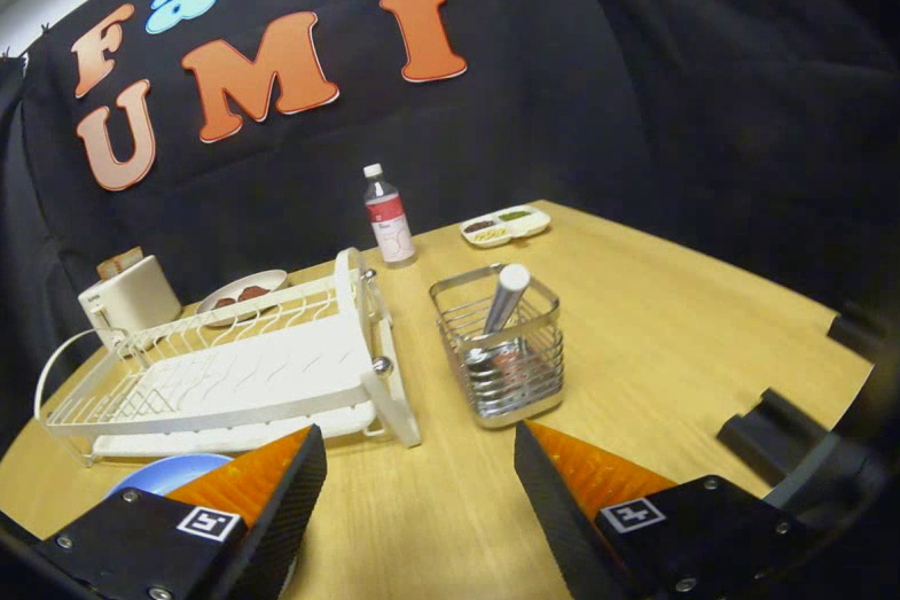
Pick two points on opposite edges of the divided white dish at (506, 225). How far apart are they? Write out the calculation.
Physical span ≈ 15.0 cm
Opposite edges: (464, 238), (547, 214)
Apparent span = √((547 - 464)² + (238 - 214)²) = 86 px
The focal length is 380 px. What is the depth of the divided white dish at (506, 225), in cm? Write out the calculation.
Depth = focal length · physical span / apparent span = 380 · 15.0 / 86 = 66.3 cm
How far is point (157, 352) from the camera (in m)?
0.531
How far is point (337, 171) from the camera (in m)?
0.793
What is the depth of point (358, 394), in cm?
23.5
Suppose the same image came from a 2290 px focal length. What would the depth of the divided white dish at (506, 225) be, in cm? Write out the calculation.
Depth = focal length · physical span / apparent span = 2290 · 15.0 / 86 = 399.4 cm
